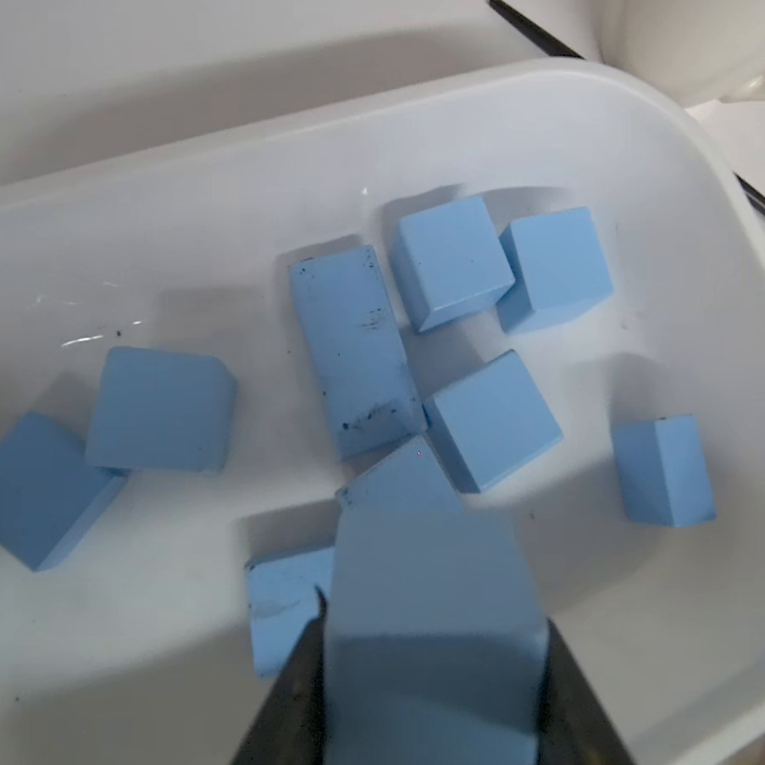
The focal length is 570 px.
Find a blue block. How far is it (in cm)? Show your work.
Pixel: (437, 622)
Opposite edges: (324, 666), (543, 671)
Apparent size = √((543 − 324)² + (671 − 666)²) = 219 px
Physical size ≈ 3.0 cm
Depth = focal length × physical size / apparent size = 570 × 3.0 / 219 = 7.8 cm
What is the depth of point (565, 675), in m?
0.08
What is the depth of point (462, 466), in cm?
16.6
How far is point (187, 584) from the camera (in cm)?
17.1
